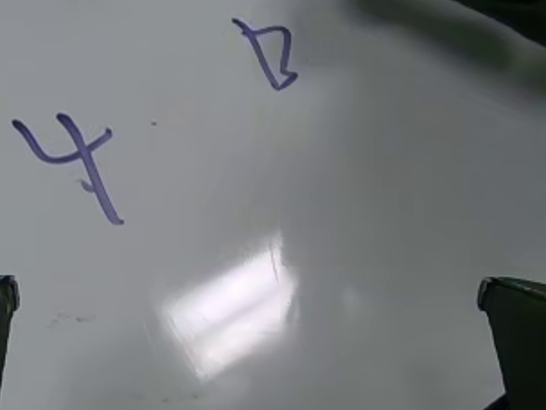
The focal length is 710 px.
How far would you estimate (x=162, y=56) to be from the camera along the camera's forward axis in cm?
17.6

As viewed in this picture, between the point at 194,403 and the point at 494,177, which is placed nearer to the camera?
the point at 194,403

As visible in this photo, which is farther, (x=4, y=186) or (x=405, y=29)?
(x=405, y=29)

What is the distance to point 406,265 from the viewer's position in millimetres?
169

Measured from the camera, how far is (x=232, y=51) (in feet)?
0.599

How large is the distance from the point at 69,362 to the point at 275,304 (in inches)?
1.82

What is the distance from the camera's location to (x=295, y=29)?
0.191 m

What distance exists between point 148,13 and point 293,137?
0.162 ft

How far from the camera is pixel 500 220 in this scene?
183 millimetres

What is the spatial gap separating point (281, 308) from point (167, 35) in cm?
7.6

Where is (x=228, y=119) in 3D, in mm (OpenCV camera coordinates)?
(-11, -21, 174)

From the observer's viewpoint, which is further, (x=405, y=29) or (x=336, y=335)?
(x=405, y=29)

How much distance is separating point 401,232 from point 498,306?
0.067 meters

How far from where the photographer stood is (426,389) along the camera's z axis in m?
0.157

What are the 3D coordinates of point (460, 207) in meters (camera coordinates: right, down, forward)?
(0.046, 0.001, 0.181)

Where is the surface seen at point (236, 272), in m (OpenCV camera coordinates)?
(-0.009, 0.015, 0.157)

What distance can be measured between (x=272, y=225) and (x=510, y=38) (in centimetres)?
9.7

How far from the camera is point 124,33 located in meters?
0.176

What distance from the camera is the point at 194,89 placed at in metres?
0.175

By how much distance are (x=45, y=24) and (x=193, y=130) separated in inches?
1.80

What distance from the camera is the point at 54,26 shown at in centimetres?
17.2
